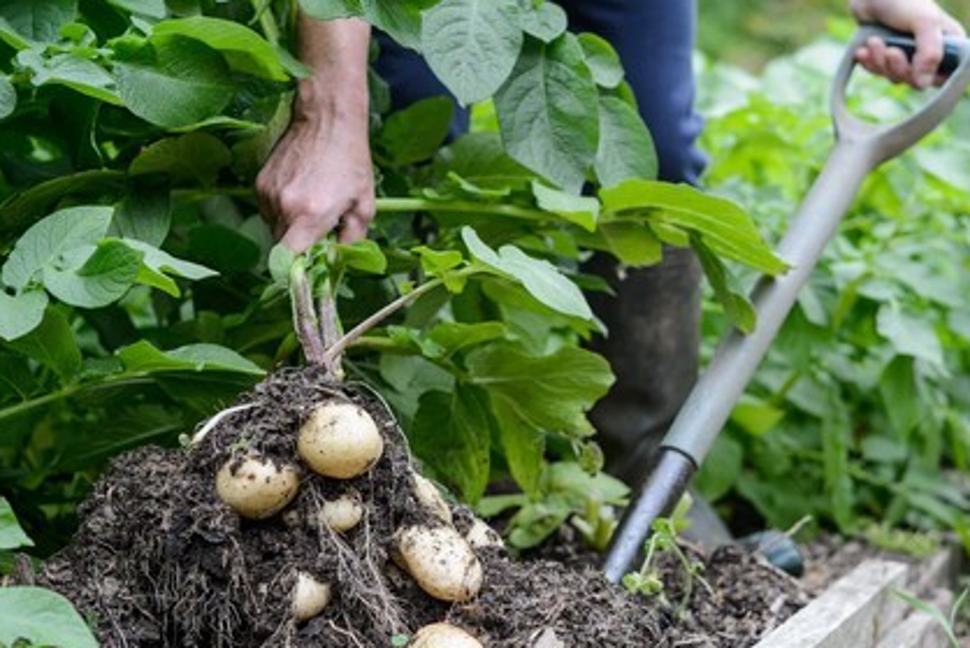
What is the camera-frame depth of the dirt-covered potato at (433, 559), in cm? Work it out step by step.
Edge pixels: (400, 563), (481, 563)
Actual size across the view ~ 8.5 cm
Size in the image = 481 - 400 = 81 px
Focal length ~ 1600 px
Depth = focal length * actual size / size in the image = 1600 * 8.5 / 81 = 167.9 cm
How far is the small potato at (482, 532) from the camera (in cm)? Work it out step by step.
Edge pixels: (469, 521), (501, 549)
Actual size across the view ~ 4.8 cm
Size in the image = sqrt((501 - 469)**2 + (549 - 521)**2) = 43 px
Depth = focal length * actual size / size in the image = 1600 * 4.8 / 43 = 178.6 cm
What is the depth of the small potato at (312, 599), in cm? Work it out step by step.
Edge pixels: (304, 572), (304, 621)
Actual size across the view ~ 4.9 cm
Size in the image = 621 - 572 = 49 px
Depth = focal length * actual size / size in the image = 1600 * 4.9 / 49 = 160.0 cm
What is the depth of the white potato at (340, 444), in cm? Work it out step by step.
Edge pixels: (296, 443), (384, 443)
Actual size across the view ~ 8.8 cm
Size in the image = 384 - 296 = 88 px
Depth = focal length * actual size / size in the image = 1600 * 8.8 / 88 = 160.0 cm
